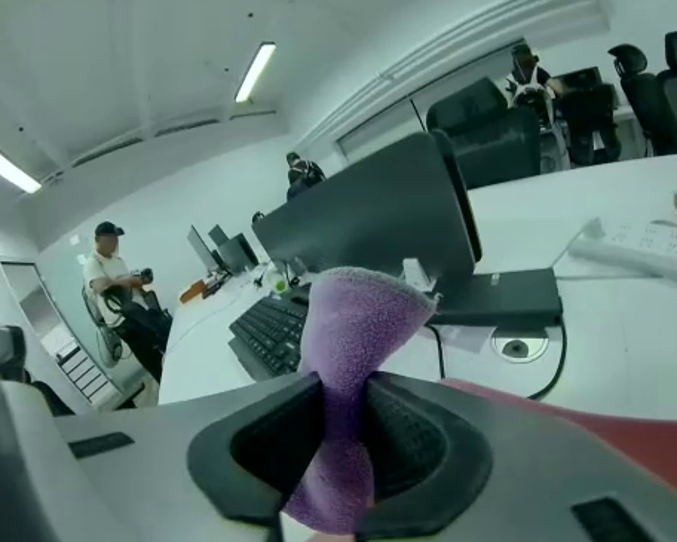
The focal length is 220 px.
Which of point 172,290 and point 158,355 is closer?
point 158,355

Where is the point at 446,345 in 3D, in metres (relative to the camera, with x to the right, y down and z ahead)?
(0.140, 0.098, 0.269)

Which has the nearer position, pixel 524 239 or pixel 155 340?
pixel 524 239

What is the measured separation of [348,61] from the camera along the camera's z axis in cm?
248.0

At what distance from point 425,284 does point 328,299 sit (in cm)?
33.0

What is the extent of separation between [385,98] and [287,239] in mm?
3360

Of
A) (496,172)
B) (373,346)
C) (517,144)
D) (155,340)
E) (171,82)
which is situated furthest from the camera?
(171,82)

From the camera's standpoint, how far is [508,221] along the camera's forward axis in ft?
1.462

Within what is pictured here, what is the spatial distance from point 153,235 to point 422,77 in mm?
4569

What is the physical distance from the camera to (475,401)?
0.067 meters

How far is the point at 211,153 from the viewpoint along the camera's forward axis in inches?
137.17

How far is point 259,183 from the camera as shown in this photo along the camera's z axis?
398.2 cm

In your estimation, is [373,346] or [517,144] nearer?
[373,346]

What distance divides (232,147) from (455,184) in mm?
4606

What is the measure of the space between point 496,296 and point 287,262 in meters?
0.684

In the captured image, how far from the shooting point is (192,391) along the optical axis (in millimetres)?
439

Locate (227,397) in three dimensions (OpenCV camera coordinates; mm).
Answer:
(-41, 47, 74)

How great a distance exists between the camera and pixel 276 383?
0.088 meters

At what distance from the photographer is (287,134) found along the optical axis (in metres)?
4.326

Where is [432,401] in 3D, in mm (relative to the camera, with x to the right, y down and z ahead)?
(33, 47, 70)

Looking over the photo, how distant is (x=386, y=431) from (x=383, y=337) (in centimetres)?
4.0

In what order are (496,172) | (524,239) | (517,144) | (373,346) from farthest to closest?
(496,172) → (517,144) → (524,239) → (373,346)

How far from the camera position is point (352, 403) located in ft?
0.312
